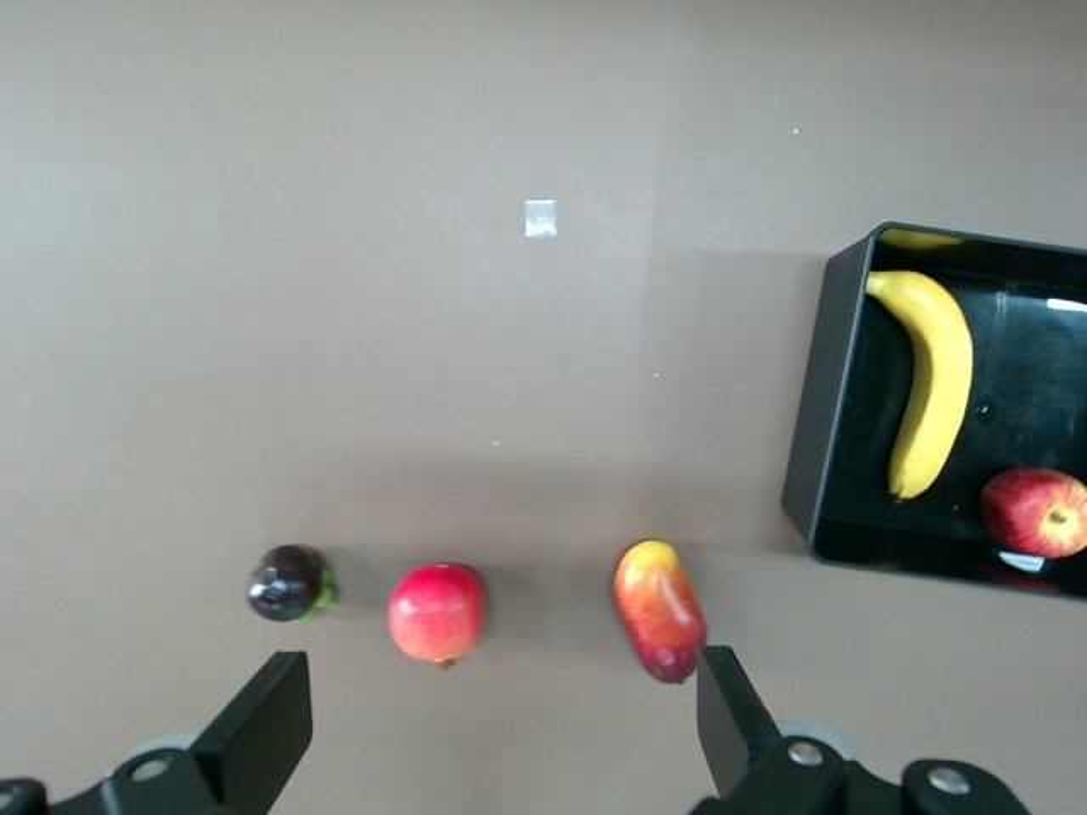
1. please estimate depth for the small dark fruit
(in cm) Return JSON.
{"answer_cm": 53.3}
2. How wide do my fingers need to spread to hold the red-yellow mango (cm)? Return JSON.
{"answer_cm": 6.2}
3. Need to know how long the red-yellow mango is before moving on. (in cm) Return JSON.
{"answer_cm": 11.0}
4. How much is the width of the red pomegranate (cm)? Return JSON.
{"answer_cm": 8.0}
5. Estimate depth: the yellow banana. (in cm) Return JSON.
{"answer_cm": 51.7}
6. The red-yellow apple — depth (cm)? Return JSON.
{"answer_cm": 49.7}
